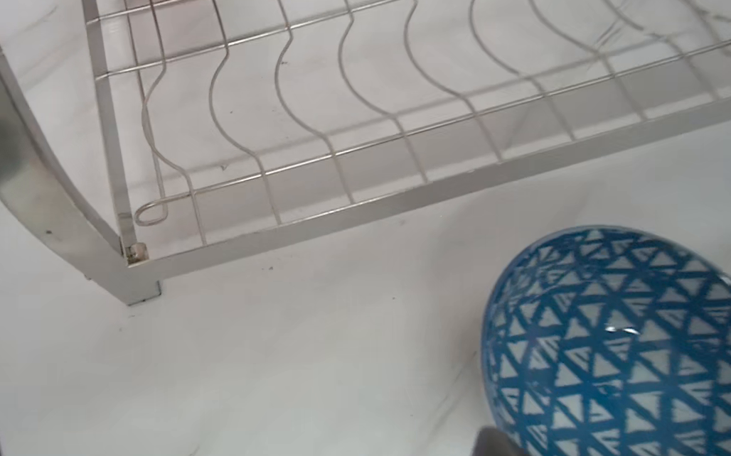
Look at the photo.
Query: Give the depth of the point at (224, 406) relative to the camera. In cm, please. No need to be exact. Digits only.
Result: 24
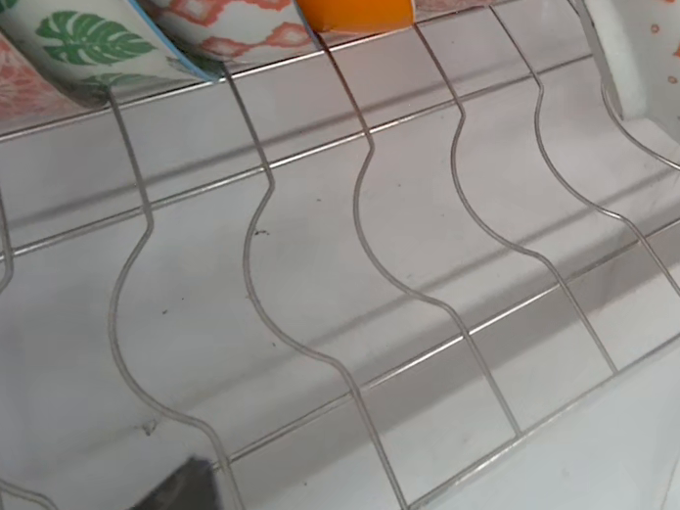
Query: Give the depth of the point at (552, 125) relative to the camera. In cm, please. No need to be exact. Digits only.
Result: 30
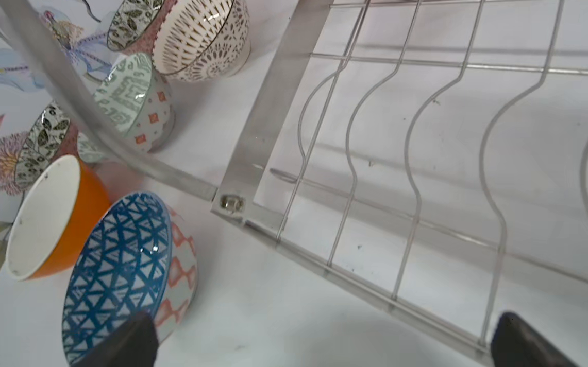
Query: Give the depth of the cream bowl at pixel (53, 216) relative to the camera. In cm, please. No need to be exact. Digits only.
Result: 41
